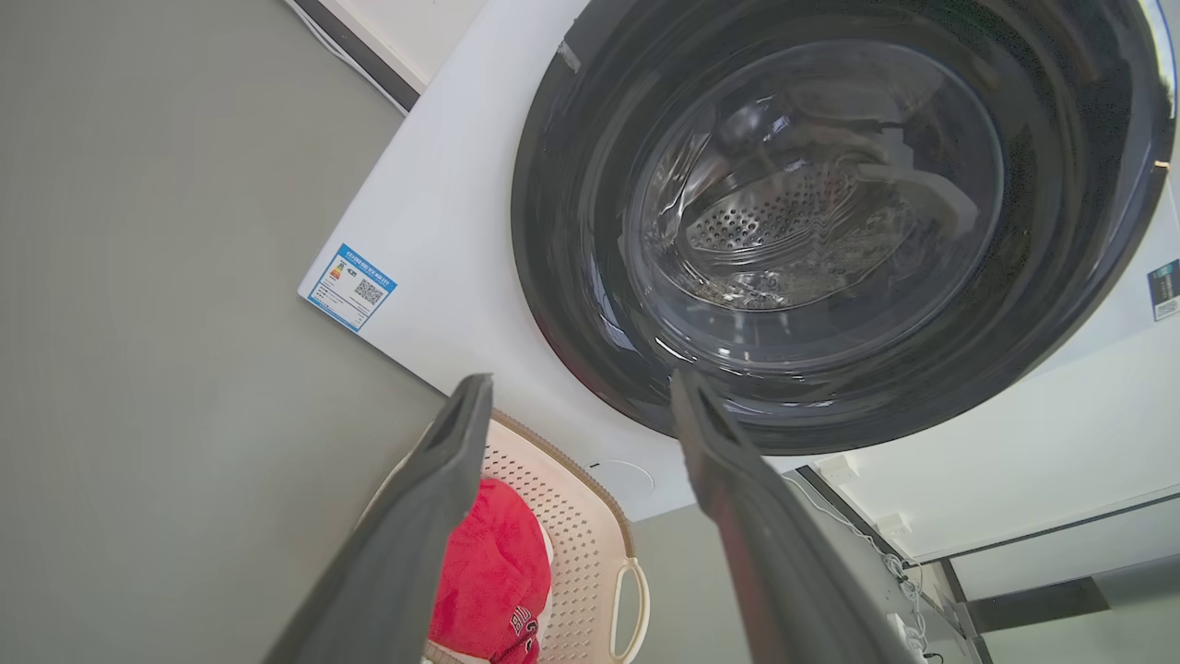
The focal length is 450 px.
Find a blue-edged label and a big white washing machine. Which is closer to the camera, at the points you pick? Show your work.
Blue-edged label: pixel (350, 291), depth ~ 61.8 cm
Big white washing machine: pixel (821, 199), depth ~ 44.0 cm
Depths: 44.0 < 61.8
Closer: big white washing machine
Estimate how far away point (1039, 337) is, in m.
0.40
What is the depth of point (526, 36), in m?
0.39
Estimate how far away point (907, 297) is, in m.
0.47
